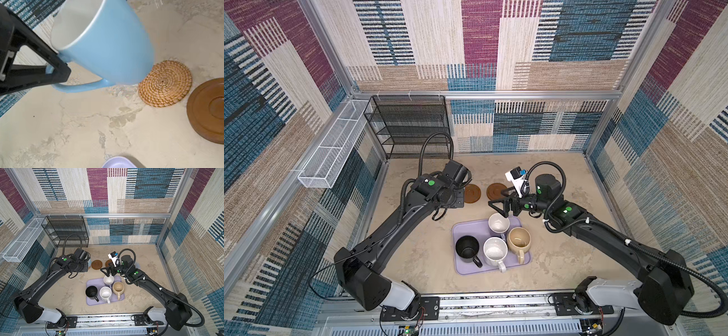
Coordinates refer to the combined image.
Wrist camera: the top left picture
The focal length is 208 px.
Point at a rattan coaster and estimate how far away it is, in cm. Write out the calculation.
Location: (165, 83)
Opposite edges: (149, 105), (183, 63)
Size in pixels = sqrt((183 - 149)^2 + (105 - 63)^2) = 54 px
Real size ≈ 10.7 cm
Depth = focal length * real size / size in pixels = 208 * 10.7 / 54 = 41.2 cm
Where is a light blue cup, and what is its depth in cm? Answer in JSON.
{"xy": [103, 32], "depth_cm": 18.9}
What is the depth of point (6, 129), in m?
0.577
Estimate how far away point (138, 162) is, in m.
0.353
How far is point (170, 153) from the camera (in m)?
0.337
